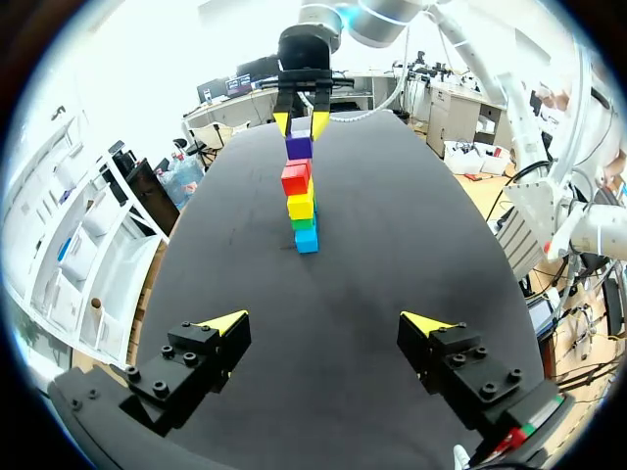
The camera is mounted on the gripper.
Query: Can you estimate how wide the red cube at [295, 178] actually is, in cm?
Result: Just about 3.4 cm.
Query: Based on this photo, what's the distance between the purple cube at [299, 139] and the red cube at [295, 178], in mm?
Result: Looks like 50 mm.
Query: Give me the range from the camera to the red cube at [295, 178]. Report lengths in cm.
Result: Roughly 25.2 cm from the viewpoint.
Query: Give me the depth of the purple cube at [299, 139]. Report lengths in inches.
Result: Looks like 9.0 in.
